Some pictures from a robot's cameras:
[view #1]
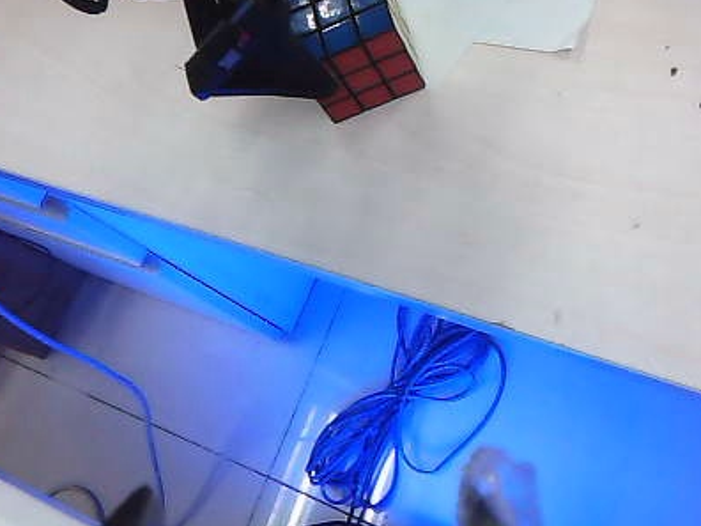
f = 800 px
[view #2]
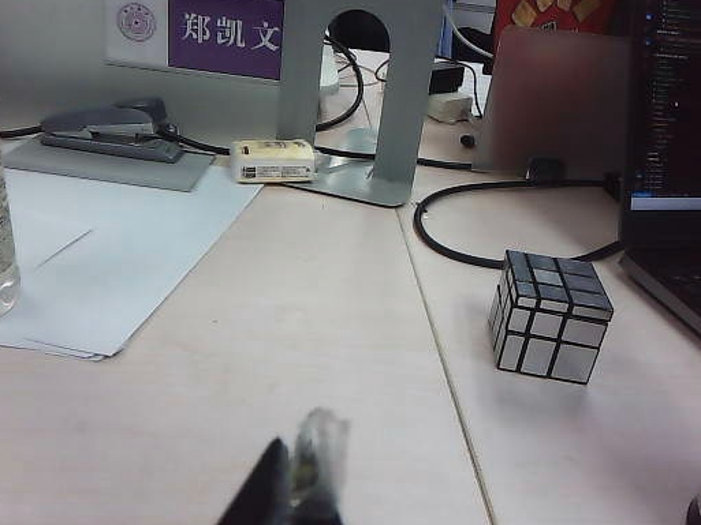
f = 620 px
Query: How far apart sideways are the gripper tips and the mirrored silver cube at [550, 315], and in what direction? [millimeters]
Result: right 126
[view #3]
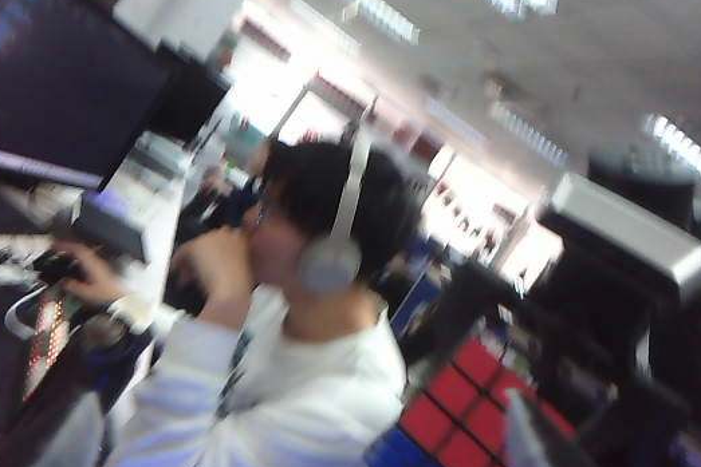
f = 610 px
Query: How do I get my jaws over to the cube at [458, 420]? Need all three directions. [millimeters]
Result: right 53, down 150 and forward 111
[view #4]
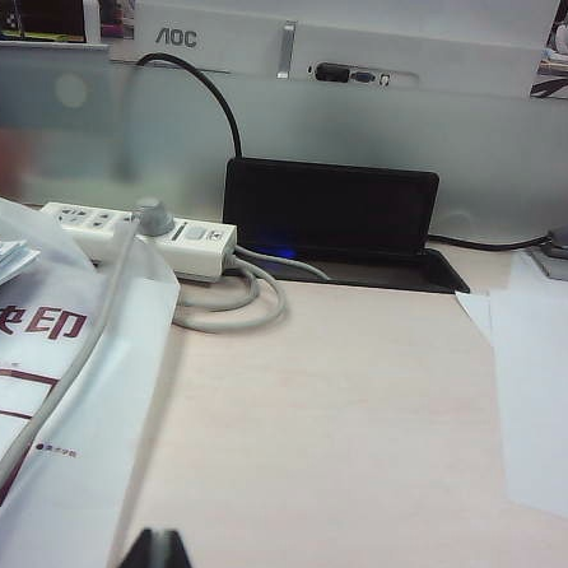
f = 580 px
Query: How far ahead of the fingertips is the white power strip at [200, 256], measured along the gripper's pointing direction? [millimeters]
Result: 400
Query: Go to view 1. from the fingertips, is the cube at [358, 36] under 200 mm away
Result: No.
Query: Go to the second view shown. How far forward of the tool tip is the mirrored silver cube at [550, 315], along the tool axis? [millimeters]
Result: 227
